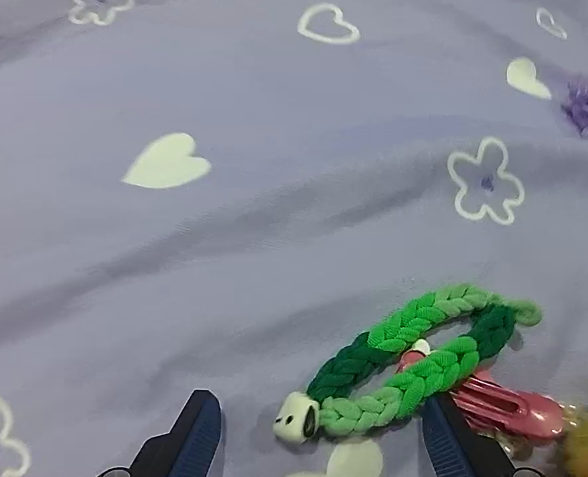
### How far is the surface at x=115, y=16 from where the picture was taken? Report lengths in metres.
0.217m.

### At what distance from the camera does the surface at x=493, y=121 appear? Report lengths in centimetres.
20.4cm.

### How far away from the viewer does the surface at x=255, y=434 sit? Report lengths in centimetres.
12.0cm.

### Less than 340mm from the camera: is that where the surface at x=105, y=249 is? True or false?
True.

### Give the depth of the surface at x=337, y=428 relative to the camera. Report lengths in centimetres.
11.0cm.

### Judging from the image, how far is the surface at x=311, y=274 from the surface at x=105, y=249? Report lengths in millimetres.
82mm.

